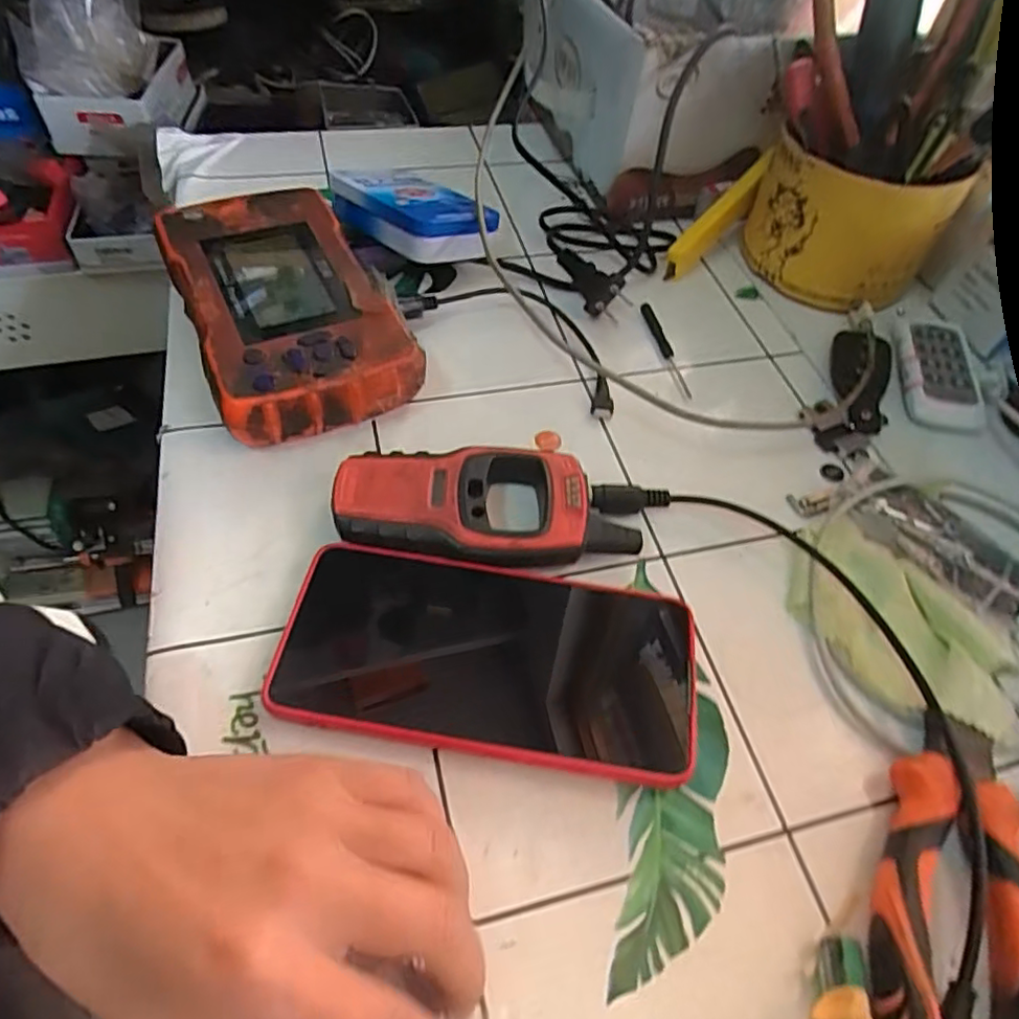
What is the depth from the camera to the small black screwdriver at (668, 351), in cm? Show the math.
Edge pixels: (643, 303), (690, 400)
Physical size parallel to the image plane ≈ 6.3 cm
Apparent size = √((690 − 643)² + (400 − 303)²) = 108 px
Focal length ≈ 660 px
Depth = focal length × physical size ÷ apparent size = 660 × 6.3 ÷ 108 = 38.5 cm
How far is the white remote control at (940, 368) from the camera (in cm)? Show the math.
Edge pixels: (930, 320), (948, 431)
Physical size parallel to the image plane ≈ 6.3 cm
Apparent size = √((948 − 930)² + (431 − 320)²) = 112 px
Depth = focal length × physical size ÷ apparent size = 660 × 6.3 ÷ 112 = 37.1 cm
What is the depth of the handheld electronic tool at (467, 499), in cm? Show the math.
Edge pixels: (337, 530), (640, 532)
Physical size parallel to the image plane ≈ 13.7 cm
Apparent size = √((640 − 337)² + (532 − 530)²) = 303 px
Depth = focal length × physical size ÷ apparent size = 660 × 13.7 ÷ 303 = 29.8 cm
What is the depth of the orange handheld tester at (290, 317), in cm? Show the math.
Edge pixels: (247, 194), (333, 430)
Physical size parallel to the image plane ≈ 13.5 cm
Apparent size = √((333 − 247)² + (430 − 194)²) = 251 px
Depth = focal length × physical size ÷ apparent size = 660 × 13.5 ÷ 251 = 35.5 cm
